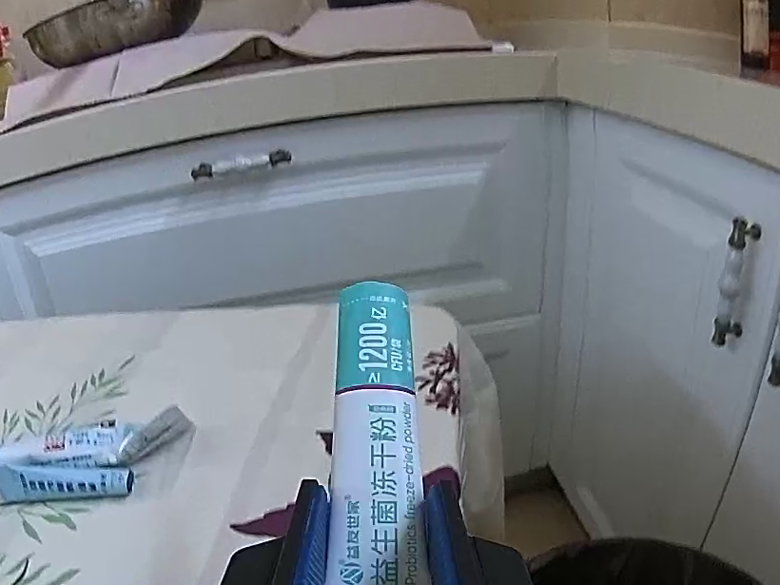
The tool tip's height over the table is 4.2 inches.
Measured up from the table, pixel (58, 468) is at 0.8 inches.
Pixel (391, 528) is 4.4 inches above the table.
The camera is 8.0 inches above the table.
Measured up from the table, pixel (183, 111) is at 6.0 inches.
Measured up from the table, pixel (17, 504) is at 0.0 inches.
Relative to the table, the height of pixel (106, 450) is 0.7 inches.
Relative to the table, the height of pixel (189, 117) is 5.7 inches.
